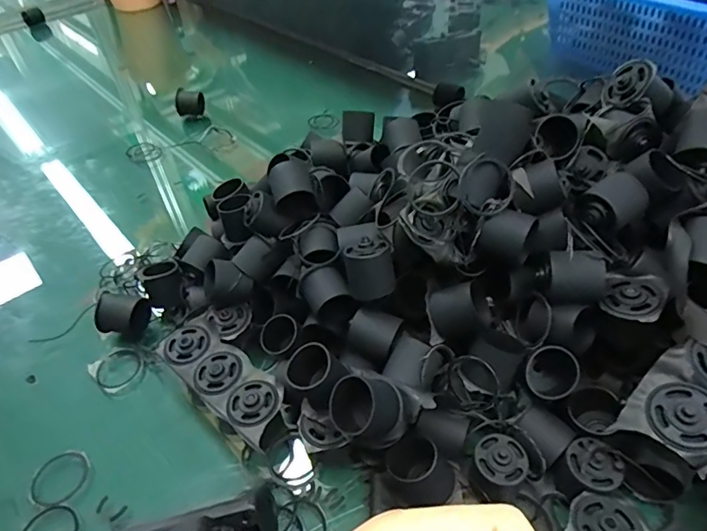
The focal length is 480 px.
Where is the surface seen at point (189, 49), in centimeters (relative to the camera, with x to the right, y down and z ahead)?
(-37.2, -48.9, 109.0)

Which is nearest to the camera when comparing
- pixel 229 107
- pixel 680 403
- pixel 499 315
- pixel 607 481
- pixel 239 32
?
pixel 680 403

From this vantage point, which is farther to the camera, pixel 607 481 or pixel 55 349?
pixel 55 349

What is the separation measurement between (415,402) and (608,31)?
0.57m

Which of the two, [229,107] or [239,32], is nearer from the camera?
[239,32]

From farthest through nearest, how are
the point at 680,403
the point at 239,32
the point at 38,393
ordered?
the point at 239,32
the point at 38,393
the point at 680,403

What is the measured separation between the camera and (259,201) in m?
0.36

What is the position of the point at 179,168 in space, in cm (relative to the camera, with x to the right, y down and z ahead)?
(-45.5, -25.3, 125.4)

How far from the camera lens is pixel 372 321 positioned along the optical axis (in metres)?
0.32

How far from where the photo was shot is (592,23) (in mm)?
608

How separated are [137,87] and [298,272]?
99.9 cm

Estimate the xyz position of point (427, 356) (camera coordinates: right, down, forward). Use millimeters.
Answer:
(45, 55, 291)

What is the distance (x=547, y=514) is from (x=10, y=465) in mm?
343

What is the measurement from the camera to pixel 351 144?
0.44 meters

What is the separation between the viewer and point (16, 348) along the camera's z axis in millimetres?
394

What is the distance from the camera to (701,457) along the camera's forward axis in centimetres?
22.0

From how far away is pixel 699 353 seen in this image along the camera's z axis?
0.788 feet

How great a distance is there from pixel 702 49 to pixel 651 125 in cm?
32.0

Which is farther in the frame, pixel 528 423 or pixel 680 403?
pixel 528 423

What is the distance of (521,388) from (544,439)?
1.23 inches

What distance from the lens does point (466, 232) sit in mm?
304

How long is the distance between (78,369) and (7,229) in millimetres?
220

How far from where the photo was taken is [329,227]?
34.7 cm
